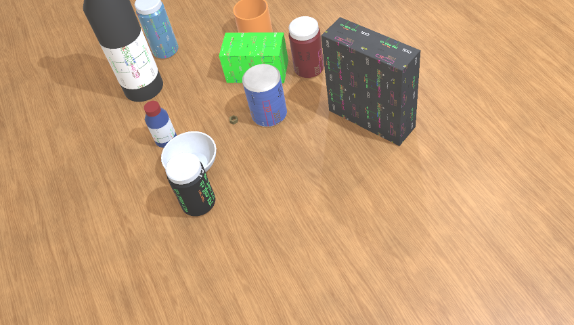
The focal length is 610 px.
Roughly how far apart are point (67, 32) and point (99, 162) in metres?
0.442

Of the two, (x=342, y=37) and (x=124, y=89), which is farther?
(x=124, y=89)

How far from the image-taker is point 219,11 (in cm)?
146.7

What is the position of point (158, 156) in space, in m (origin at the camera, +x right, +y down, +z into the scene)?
(-0.257, -0.012, 1.217)

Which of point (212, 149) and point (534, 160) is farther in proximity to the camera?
point (212, 149)

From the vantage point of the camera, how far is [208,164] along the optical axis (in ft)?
3.732

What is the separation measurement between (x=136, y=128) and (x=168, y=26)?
9.60 inches

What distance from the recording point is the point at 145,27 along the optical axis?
131.5 cm

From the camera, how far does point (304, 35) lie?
119.7cm

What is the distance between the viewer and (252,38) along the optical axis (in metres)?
1.269

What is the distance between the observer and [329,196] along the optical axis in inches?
43.67

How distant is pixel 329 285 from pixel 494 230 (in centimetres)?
29.4

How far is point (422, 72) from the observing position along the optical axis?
4.142ft

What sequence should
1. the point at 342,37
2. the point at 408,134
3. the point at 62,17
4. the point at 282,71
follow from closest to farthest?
the point at 342,37 → the point at 408,134 → the point at 282,71 → the point at 62,17

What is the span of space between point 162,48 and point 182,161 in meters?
0.412

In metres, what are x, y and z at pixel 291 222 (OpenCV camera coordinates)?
(0.008, 0.107, 1.086)

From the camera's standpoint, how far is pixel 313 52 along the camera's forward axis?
1233 mm

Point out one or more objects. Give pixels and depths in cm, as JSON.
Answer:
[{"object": "jar", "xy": [306, 47], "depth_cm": 121.7}, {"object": "bottle", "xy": [158, 123], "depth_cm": 117.4}, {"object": "can", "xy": [265, 95], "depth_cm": 114.9}, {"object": "box", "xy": [252, 53], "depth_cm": 124.2}]
